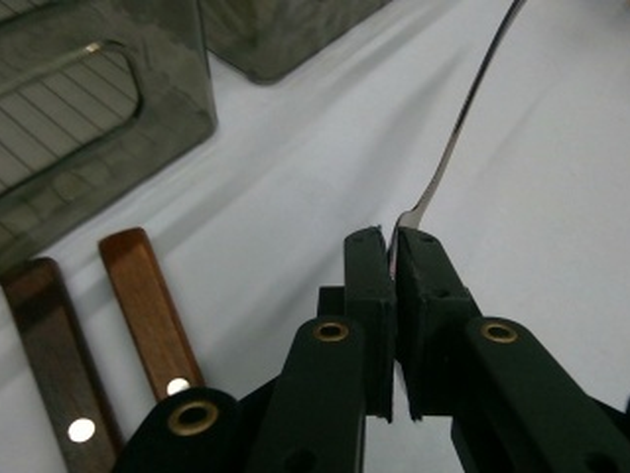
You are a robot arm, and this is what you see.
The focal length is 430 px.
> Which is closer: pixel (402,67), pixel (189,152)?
pixel (189,152)
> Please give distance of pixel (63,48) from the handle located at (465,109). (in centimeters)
17.8cm
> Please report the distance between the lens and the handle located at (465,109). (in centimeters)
21.9cm
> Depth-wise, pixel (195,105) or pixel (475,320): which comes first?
pixel (475,320)
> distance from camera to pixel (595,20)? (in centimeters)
27.8cm
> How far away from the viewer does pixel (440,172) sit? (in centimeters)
19.7cm
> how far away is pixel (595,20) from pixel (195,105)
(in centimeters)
28.0cm
